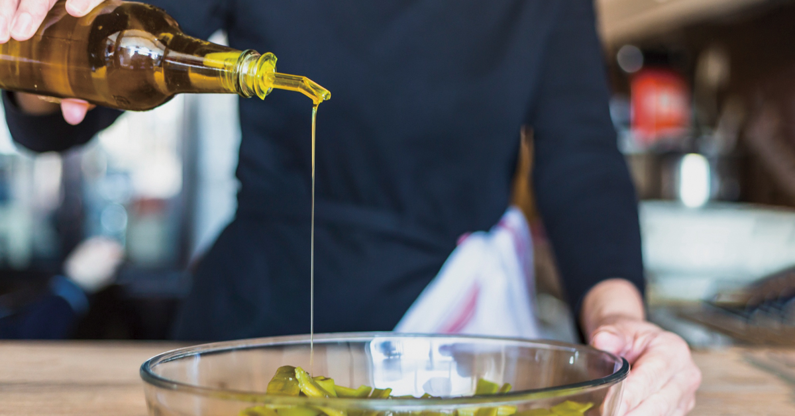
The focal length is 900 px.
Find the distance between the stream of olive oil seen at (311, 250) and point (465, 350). 10.3 centimeters
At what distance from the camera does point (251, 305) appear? 74.3 centimeters
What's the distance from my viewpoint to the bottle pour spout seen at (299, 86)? 48.3 centimeters
